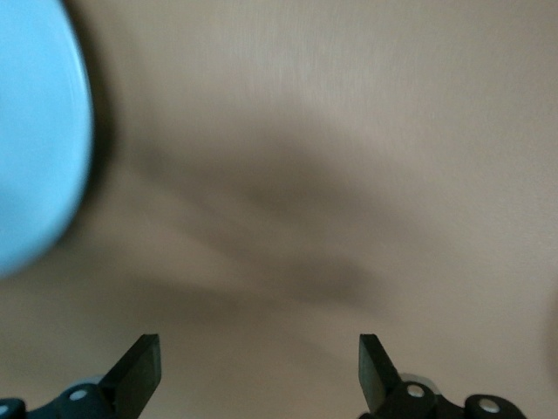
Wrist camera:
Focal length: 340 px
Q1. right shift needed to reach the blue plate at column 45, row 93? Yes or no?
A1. No.

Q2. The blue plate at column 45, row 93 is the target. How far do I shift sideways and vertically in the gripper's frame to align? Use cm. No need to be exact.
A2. left by 11; up by 12

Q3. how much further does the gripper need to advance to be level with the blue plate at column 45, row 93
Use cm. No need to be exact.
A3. 2

